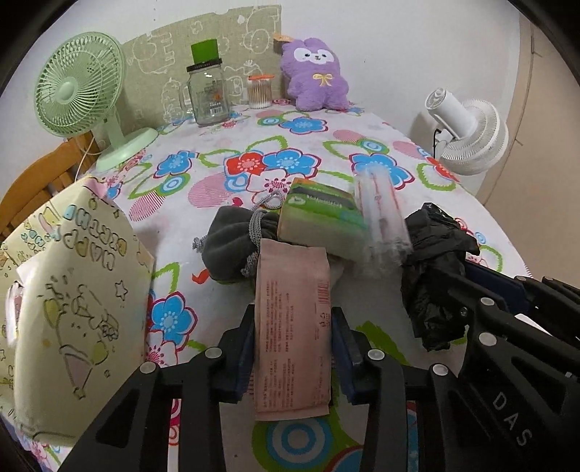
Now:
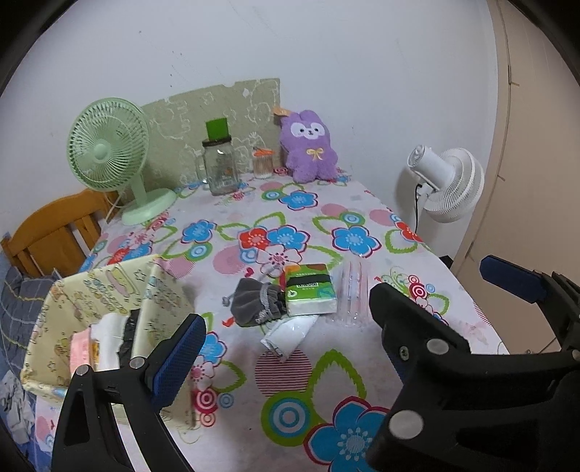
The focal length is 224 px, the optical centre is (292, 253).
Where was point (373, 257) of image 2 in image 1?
[406, 189]
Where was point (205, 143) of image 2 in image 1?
[190, 68]
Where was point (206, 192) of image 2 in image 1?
[192, 125]
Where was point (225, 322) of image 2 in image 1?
[196, 277]
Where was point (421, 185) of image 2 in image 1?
[440, 131]
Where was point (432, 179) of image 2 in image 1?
[453, 126]
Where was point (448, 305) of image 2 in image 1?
[502, 263]
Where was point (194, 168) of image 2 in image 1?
[178, 103]
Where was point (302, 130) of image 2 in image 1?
[307, 54]
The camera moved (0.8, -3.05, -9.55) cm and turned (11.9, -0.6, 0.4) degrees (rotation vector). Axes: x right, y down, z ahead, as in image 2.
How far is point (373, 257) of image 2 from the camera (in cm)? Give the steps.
In image 1: (406, 189)
Lens distortion: too large to triangulate
Estimated depth ≈ 32.3 cm
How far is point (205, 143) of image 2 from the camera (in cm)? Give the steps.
In image 1: (190, 68)
Lens distortion: too large to triangulate
Estimated depth ≈ 44.1 cm
